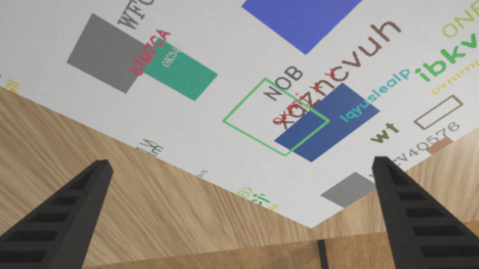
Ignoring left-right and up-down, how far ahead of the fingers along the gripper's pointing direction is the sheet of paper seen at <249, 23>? Approximately 7.6 centimeters.
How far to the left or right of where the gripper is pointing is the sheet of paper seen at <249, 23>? Right 0.1 centimeters.
